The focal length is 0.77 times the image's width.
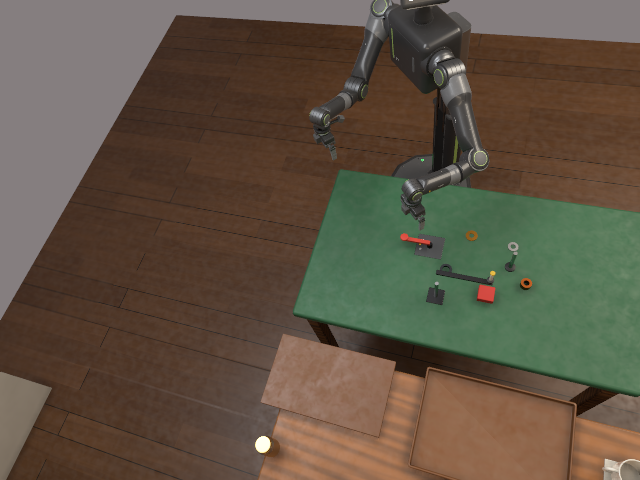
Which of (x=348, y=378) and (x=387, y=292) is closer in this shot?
(x=348, y=378)

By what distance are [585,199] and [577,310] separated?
140.7cm

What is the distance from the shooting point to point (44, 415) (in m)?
3.116

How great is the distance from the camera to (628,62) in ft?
11.756

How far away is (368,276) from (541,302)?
726 millimetres

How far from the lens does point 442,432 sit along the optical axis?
189.4cm

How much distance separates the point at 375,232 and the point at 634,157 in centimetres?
204.4

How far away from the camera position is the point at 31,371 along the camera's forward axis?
10.735 ft

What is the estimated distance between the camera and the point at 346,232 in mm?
2371

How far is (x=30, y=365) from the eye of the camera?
10.806ft

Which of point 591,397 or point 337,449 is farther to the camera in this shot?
point 591,397

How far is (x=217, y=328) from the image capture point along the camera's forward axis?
10.448ft

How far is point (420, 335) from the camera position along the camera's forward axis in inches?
82.12

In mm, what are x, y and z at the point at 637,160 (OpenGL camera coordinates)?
(2044, 512, -3217)

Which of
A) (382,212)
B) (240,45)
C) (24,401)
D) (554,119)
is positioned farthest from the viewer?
(240,45)

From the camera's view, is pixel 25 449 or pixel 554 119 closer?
pixel 25 449

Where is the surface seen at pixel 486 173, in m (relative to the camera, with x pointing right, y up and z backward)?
(1.121, 0.448, -3.365)

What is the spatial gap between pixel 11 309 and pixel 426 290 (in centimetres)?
297.6

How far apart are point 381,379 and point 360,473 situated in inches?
14.04

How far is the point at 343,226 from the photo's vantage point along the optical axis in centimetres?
238.9

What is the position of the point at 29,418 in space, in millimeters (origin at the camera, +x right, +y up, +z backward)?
(-1778, -1093, -3059)

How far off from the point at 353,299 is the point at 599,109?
2.456m

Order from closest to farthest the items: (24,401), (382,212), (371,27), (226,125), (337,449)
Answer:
(337,449) < (371,27) < (382,212) < (24,401) < (226,125)
